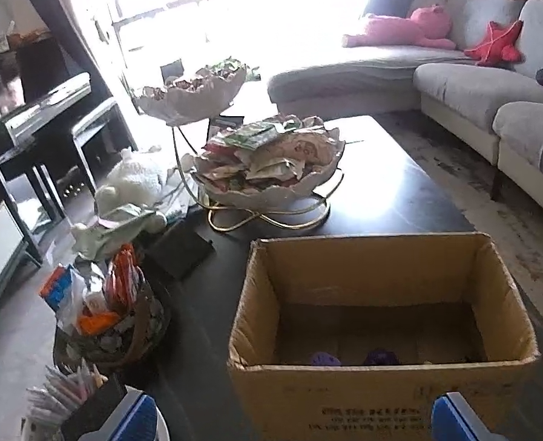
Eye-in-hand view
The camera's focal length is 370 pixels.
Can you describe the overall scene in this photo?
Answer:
This looks like a living room with a dark, shiny table in the middle holding an open box, a two-tiered stand and baskets of small packets. A grey sofa with soft toys on it is in the background. Bright light comes in from a window behind.
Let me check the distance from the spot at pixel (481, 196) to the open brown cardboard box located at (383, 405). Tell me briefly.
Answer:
132.4cm or so.
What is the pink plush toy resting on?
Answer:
The grey sofa.
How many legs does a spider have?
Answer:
A spider has eight legs.
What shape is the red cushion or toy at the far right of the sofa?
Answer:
It is shaped like a star with pointed arms.
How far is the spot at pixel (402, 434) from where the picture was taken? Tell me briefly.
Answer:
27.8cm from the camera.
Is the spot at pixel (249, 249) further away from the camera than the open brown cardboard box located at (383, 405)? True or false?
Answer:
True.
